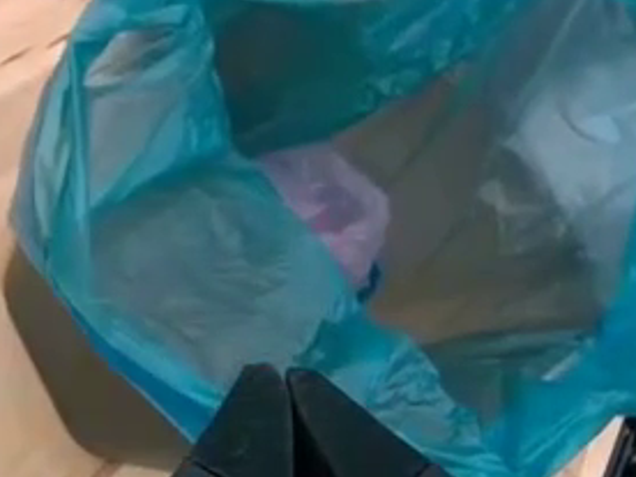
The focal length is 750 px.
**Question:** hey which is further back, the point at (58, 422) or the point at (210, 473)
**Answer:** the point at (58, 422)

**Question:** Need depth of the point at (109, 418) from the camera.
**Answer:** approximately 43.1 centimetres

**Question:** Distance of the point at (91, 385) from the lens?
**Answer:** approximately 43.0 centimetres

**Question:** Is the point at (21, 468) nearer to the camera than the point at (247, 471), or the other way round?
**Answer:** the point at (247, 471)

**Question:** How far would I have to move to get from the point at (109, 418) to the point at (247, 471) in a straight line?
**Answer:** approximately 39.0 centimetres

